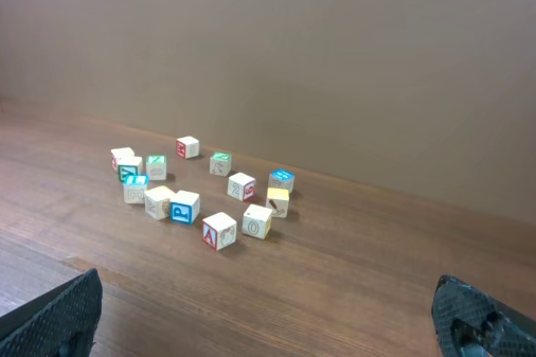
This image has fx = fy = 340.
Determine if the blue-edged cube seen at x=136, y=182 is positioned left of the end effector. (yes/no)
yes
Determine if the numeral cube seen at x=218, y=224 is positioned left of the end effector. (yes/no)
yes
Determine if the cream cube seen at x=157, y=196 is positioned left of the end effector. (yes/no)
yes
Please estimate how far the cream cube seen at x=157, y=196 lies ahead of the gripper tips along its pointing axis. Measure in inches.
12.3 inches
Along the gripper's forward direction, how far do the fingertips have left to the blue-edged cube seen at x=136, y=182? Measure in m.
0.342 meters
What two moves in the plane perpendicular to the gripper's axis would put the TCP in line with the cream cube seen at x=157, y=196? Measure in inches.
left 5.7 inches and down 5.8 inches
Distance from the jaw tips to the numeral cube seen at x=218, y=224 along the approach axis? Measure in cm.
26.4 centimeters
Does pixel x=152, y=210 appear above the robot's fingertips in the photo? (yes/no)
yes
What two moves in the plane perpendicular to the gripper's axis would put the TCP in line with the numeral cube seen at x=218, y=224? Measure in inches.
left 2.3 inches and down 6.2 inches
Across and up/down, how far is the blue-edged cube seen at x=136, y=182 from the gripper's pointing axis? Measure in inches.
left 7.2 inches and down 5.7 inches
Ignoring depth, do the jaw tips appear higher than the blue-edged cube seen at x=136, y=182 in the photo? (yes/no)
no
